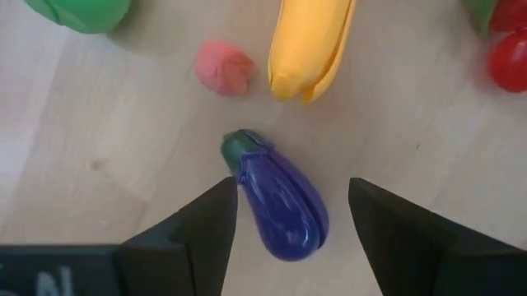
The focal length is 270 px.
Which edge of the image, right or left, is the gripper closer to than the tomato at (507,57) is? left
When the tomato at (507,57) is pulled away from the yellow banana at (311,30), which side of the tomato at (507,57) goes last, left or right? left
